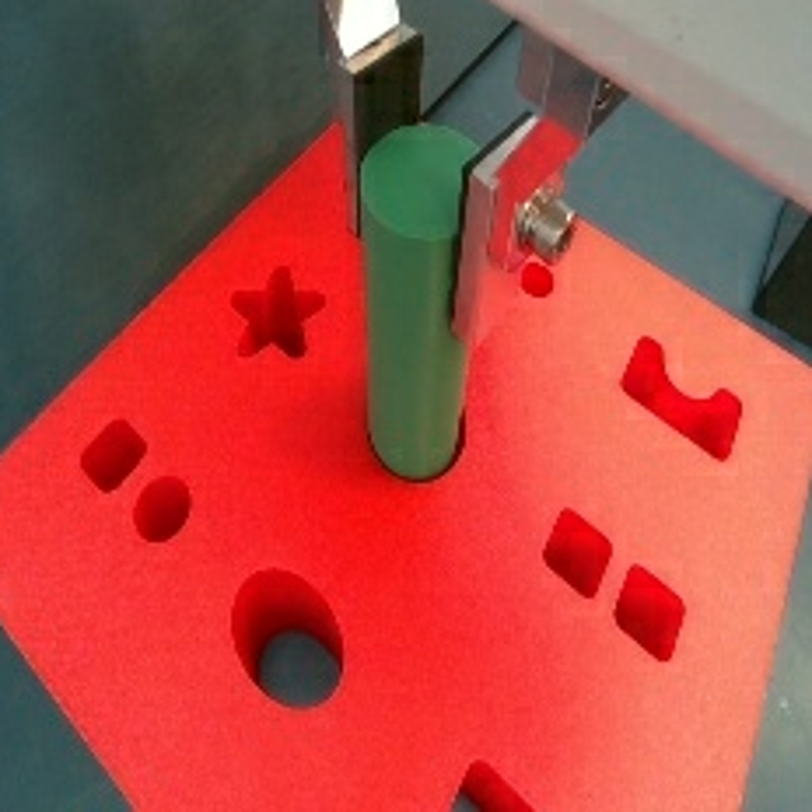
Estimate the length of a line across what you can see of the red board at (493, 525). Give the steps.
Real size ≈ 25.7 cm
Edges: (29, 427), (786, 588)
Size in pixels = √((786 - 29)² + (588 - 427)²) = 774 px
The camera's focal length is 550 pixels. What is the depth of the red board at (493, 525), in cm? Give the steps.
Distance from the camera = focal length · real size / size in pixels = 550 · 25.7 / 774 = 18.3 cm
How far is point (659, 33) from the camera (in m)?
0.064
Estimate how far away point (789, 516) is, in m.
0.186
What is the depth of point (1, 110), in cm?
20.6
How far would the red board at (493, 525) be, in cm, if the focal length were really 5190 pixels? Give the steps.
Distance from the camera = focal length · real size / size in pixels = 5190 · 25.7 / 774 = 172.3 cm
